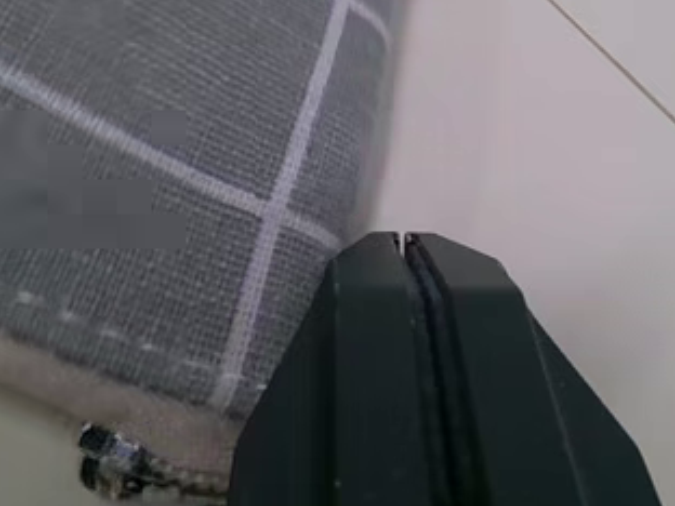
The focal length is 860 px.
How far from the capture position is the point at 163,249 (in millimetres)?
86

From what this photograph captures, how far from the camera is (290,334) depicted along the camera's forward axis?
0.292ft

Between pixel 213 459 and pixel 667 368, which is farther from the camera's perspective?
pixel 667 368

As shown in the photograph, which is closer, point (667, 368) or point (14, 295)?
point (14, 295)

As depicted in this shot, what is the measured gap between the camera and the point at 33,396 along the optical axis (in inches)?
3.15

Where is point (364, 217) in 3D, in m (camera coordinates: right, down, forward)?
(0.004, -0.005, 0.119)

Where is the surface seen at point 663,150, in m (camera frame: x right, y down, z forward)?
(0.065, -0.021, 0.170)

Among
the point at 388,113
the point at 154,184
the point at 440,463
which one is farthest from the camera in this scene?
the point at 388,113

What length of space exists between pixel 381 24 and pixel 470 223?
33 mm

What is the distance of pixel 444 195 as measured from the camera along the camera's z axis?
13.1cm

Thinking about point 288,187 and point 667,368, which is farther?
point 667,368

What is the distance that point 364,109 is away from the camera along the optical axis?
4.39 inches

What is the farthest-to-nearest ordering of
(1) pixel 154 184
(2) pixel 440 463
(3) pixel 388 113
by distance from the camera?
(3) pixel 388 113, (1) pixel 154 184, (2) pixel 440 463

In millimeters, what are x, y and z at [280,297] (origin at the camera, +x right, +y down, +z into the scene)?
(-6, 5, 90)

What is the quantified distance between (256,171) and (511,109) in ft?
0.231

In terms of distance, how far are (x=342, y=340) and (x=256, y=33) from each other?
0.163 ft

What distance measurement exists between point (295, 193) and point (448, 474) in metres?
0.044

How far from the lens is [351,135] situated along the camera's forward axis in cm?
10.8

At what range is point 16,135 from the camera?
0.272ft

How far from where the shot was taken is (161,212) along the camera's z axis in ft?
0.287

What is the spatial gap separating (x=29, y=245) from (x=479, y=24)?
0.106 m

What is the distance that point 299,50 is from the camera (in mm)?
108

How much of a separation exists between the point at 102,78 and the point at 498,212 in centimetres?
6.9
